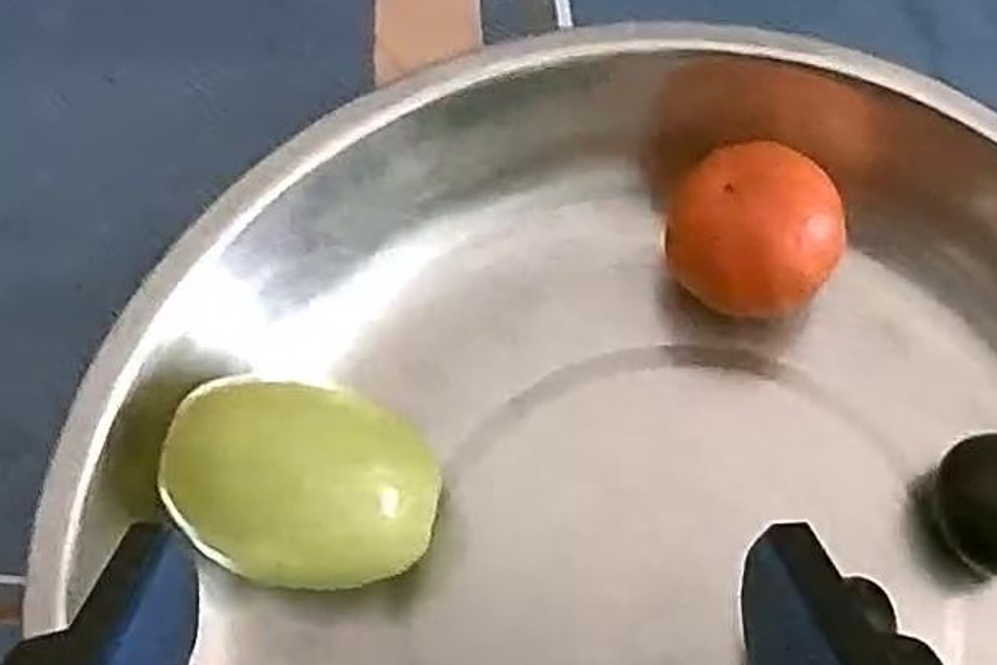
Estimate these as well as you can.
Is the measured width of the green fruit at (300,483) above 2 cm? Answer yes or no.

Yes.

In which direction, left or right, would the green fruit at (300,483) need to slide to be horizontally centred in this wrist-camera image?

Right.

